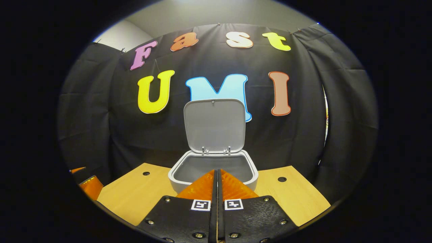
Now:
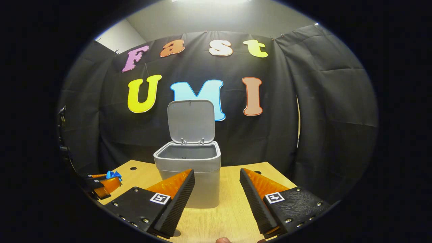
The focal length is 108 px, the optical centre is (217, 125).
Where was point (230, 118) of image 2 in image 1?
[257, 118]
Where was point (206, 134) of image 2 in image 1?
[234, 142]
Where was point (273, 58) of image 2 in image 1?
[297, 52]
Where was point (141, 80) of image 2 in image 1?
[151, 77]
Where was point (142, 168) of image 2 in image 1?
[156, 173]
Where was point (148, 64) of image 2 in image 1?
[158, 60]
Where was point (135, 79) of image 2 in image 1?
[145, 77]
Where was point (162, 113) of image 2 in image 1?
[177, 112]
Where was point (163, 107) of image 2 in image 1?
[178, 106]
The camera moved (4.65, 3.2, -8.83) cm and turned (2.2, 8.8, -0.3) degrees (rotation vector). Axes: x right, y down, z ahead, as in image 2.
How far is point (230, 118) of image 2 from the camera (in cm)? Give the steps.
Same point in image 1: (257, 118)
Lens distortion: small
Without the rotation = (257, 118) rotated by (-2.2, -8.8, 0.3) degrees = (239, 123)
Shift in x = 239 − 230 = 9 px, too small to triangulate
Depth ≈ 67.9 cm
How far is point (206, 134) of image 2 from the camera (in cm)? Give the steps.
Same point in image 1: (234, 142)
Lens distortion: small
Without the rotation = (234, 142) rotated by (-2.2, -8.8, 0.3) degrees = (217, 146)
Shift in y = 146 − 134 = 12 px
Pixels from centre = 146 − 125 = 21 px
Depth = (focal length × move down − pixels from centre × move ahead) ÷ shift = (108 × 3.2 − 21 × (-8.83)) ÷ 12 = (345.6 − (-185.43)) ÷ 12 = 531.03 ÷ 12 = 44.3 cm
